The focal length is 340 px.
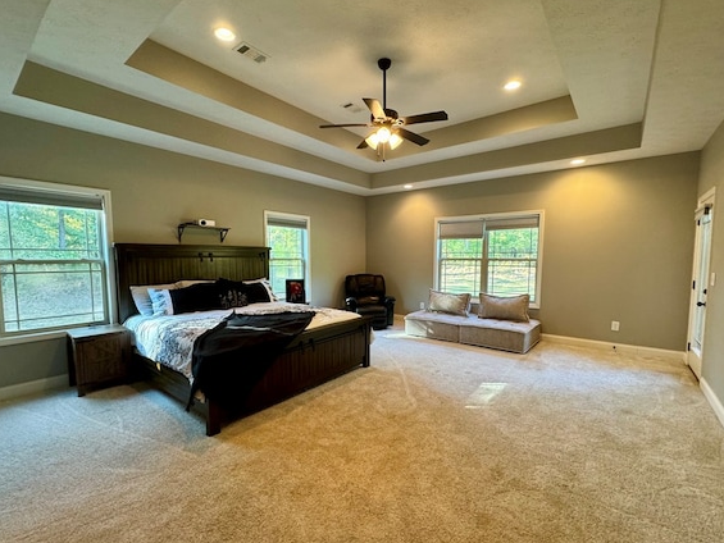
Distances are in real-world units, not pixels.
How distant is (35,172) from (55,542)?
11.3ft

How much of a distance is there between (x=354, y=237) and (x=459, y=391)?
443 cm

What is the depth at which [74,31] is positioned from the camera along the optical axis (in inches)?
101

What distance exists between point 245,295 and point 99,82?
8.54 feet

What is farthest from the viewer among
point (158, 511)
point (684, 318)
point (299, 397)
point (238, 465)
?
point (684, 318)

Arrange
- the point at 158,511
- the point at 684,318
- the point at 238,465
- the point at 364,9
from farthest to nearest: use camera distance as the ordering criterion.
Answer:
1. the point at 684,318
2. the point at 364,9
3. the point at 238,465
4. the point at 158,511

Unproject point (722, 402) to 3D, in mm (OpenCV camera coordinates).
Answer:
(3077, 1128, 2820)

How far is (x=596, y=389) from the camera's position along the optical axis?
3453 millimetres

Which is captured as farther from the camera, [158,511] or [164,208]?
[164,208]

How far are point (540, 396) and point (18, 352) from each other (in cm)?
523

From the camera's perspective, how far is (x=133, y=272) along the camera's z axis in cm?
406

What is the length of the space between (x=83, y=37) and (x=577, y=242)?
598 centimetres

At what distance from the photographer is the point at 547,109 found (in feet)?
13.7

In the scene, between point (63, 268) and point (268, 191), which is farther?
point (268, 191)

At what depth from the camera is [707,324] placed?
3340 millimetres

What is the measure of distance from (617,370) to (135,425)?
5097mm

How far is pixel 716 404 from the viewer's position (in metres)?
2.91

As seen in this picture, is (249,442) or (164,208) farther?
(164,208)

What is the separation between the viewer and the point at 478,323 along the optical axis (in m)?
5.21

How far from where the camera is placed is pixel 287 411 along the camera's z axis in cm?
301

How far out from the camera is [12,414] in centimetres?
297

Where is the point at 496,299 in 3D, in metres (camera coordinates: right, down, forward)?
(2.21, 0.47, 5.52)

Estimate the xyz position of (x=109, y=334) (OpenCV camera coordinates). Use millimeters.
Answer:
(-2626, 669, 3521)
